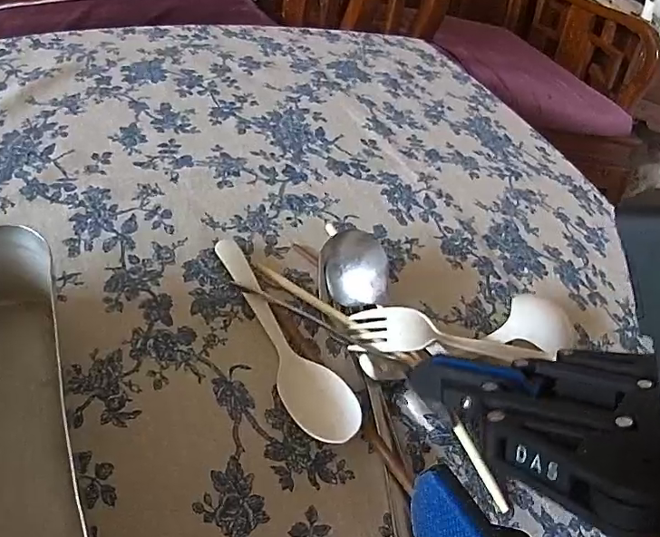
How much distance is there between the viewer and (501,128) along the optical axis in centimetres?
60.2

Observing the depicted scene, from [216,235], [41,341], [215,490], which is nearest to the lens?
[215,490]

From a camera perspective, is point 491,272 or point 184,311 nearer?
point 184,311

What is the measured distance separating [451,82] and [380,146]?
0.254m

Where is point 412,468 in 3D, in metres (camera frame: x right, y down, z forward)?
(0.043, 0.095, 0.259)

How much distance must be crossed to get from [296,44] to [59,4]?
0.662 metres

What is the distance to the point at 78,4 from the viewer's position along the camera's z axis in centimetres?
98.2

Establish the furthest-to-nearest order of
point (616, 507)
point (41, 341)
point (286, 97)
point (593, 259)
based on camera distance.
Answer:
point (286, 97) > point (593, 259) > point (41, 341) > point (616, 507)

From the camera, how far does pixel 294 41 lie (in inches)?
26.09

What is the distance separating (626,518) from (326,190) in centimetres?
31.7

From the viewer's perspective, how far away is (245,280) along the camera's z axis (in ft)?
1.049

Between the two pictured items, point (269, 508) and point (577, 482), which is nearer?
point (577, 482)

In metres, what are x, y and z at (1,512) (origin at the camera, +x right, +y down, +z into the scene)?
(-0.134, 0.102, 0.187)

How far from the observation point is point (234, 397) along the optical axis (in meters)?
0.265

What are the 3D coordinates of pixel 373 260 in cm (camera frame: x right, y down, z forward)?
(2.4, -0.4, 31.4)

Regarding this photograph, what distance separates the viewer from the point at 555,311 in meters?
0.343

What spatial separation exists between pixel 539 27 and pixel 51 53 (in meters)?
1.373

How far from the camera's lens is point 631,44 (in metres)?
1.194

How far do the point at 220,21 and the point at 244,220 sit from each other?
0.766 meters

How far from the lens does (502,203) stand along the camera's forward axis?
473 millimetres

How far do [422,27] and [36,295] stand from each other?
79.9 cm

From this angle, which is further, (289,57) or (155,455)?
(289,57)

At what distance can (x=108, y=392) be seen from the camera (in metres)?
0.248
